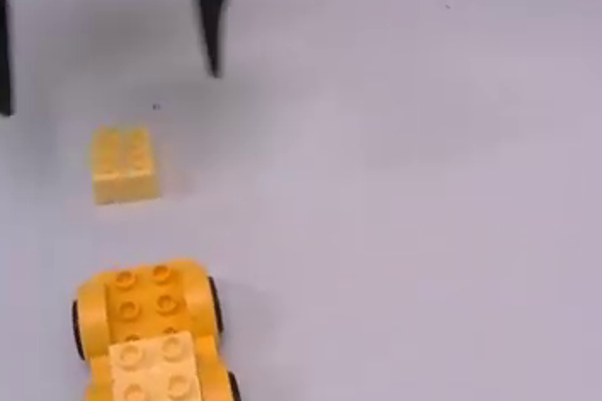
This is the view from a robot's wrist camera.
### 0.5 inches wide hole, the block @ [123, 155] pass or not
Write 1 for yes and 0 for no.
0

